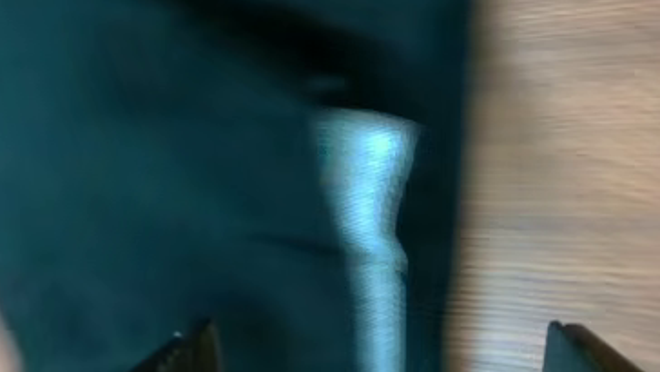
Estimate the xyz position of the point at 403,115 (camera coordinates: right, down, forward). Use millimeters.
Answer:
(26, -25, 206)

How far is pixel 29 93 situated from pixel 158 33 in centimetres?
9.7

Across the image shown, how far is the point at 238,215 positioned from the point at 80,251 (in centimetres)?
10.6

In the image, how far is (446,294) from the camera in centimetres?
22.3

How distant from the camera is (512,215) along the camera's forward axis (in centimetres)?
20.2

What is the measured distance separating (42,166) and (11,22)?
2.84 inches

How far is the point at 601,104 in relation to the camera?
17.7cm

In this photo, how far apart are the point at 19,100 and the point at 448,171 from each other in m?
0.227

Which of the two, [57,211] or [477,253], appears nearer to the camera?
[477,253]

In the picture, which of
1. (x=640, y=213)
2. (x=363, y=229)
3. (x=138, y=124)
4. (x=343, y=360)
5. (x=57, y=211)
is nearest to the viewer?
(x=640, y=213)

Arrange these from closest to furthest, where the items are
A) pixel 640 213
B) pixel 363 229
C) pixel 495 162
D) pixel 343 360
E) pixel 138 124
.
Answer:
1. pixel 640 213
2. pixel 495 162
3. pixel 363 229
4. pixel 343 360
5. pixel 138 124

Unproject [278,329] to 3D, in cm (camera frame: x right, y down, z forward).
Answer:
(-2.1, 6.0, 25.8)

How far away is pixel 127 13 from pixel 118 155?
0.065m

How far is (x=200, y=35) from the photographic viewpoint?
0.782 feet

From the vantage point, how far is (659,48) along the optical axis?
164mm

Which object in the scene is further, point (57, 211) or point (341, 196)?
point (57, 211)

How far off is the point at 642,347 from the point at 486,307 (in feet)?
0.176

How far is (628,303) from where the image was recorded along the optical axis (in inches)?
7.39

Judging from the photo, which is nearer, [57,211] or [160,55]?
[160,55]

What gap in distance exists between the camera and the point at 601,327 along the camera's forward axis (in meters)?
0.195

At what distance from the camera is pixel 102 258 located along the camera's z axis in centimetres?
30.5

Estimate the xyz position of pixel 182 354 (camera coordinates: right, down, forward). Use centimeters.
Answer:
(-1.9, 2.2, 8.1)

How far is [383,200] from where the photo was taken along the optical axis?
0.218m
